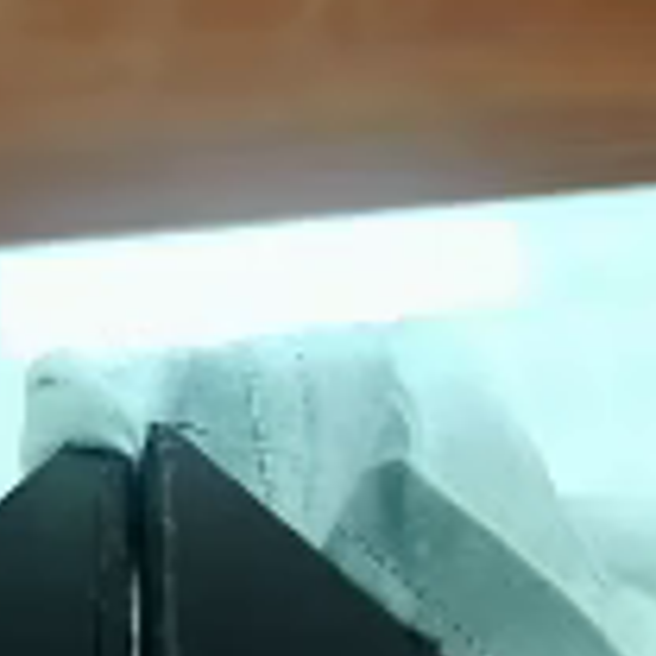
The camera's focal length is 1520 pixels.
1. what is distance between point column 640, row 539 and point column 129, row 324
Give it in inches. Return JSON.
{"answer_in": 12.3}
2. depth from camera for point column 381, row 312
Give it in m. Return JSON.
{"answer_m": 0.929}
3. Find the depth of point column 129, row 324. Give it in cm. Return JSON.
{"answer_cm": 85.9}
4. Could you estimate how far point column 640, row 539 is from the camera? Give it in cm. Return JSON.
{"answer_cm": 88.4}
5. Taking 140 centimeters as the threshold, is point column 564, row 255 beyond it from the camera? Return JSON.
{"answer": false}
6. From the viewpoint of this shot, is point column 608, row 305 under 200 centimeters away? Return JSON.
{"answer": true}
